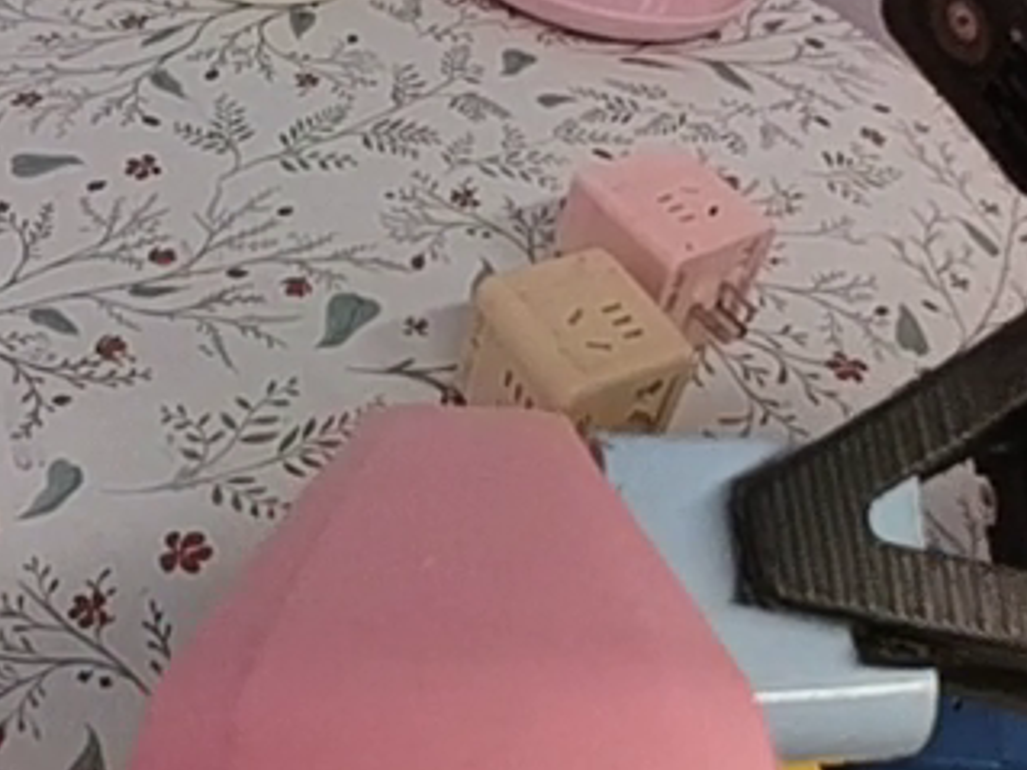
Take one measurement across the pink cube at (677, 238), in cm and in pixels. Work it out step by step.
Real size ~ 8.1 cm
Edge pixels: (579, 171), (749, 288)
Apparent size = sqrt((749 - 579)**2 + (288 - 171)**2) = 206 px
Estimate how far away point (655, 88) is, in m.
0.583
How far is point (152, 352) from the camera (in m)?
0.389
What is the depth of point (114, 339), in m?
0.390
